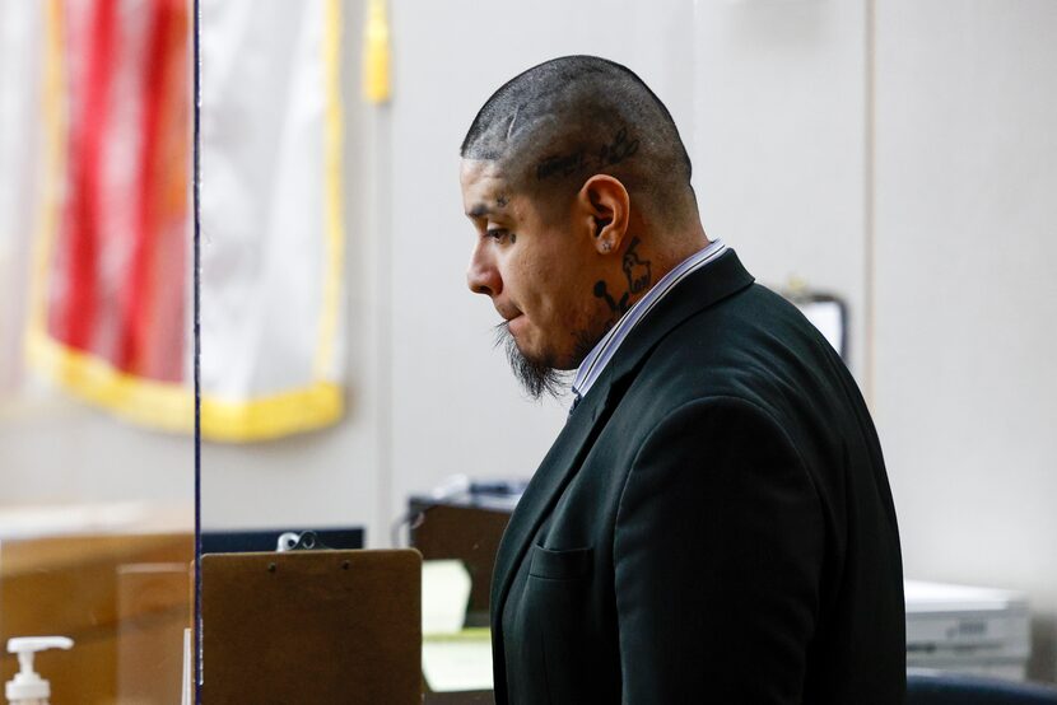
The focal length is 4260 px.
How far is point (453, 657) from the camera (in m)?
3.78
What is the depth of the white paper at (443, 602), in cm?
380.3
